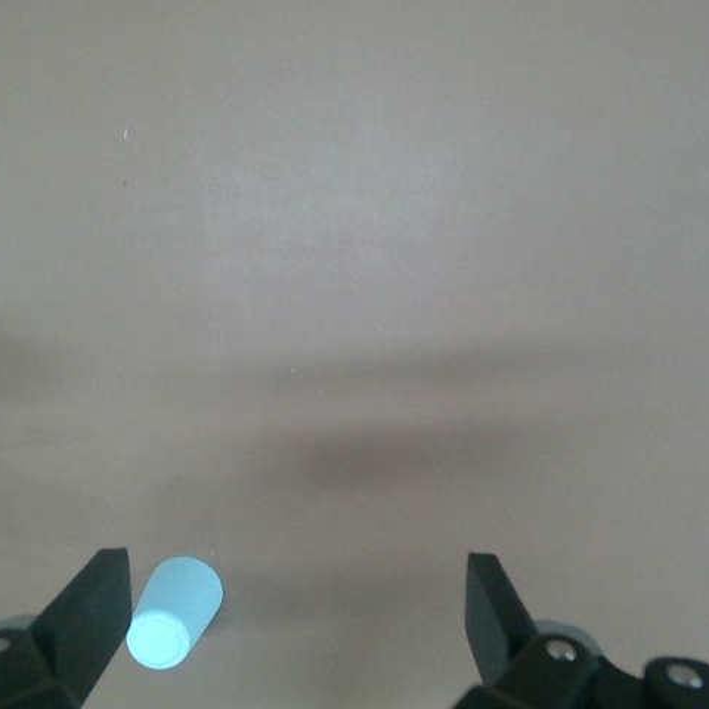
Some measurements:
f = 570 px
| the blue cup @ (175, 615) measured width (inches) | 2.6 |
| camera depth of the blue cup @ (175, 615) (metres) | 0.497 |
